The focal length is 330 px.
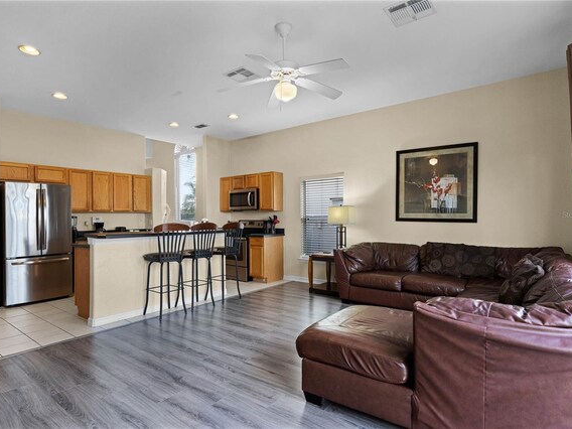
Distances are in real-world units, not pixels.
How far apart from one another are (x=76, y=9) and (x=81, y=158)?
3969mm

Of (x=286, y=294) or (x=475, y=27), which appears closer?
(x=475, y=27)

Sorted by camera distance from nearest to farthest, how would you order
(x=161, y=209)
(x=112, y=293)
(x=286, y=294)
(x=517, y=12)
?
(x=517, y=12) → (x=112, y=293) → (x=286, y=294) → (x=161, y=209)

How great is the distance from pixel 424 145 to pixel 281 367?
388 centimetres

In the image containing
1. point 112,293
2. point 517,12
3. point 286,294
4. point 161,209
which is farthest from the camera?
point 161,209

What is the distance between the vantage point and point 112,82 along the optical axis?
4152 millimetres

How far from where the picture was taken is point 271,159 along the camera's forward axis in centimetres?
692

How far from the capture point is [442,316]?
1.76 metres

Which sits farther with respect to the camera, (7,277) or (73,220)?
(73,220)

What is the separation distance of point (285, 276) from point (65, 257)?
12.6 feet

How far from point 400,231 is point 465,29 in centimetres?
289

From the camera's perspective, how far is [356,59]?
369cm

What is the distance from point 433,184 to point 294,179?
2605 millimetres

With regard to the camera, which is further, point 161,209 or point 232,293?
point 161,209

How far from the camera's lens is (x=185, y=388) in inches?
95.4

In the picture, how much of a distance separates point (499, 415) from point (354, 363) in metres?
0.74

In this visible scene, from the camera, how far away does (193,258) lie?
4.39 meters

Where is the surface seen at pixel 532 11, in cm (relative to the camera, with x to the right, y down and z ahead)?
(211, -174, 290)

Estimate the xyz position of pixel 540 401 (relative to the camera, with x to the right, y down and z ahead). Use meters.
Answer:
(1.19, 0.88, 1.59)

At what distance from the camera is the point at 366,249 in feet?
16.5

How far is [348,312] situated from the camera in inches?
108

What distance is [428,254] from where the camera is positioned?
4.63 metres

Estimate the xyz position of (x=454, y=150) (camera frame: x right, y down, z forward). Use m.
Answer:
(2.39, -0.90, 4.75)
